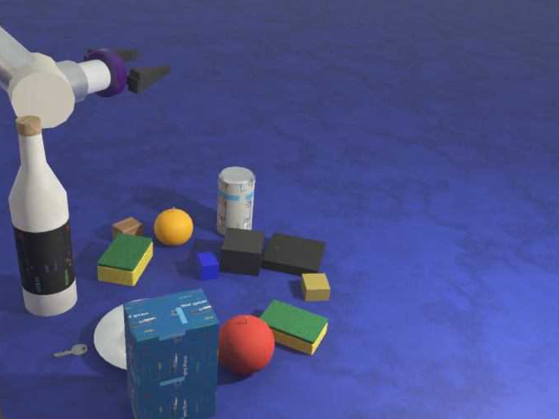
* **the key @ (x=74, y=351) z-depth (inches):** 34.4
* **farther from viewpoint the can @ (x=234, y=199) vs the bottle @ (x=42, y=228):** can
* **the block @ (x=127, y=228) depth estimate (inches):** 43.6
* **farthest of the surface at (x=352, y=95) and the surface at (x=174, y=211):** surface at (x=352, y=95)
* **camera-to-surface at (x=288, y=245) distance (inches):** 44.0
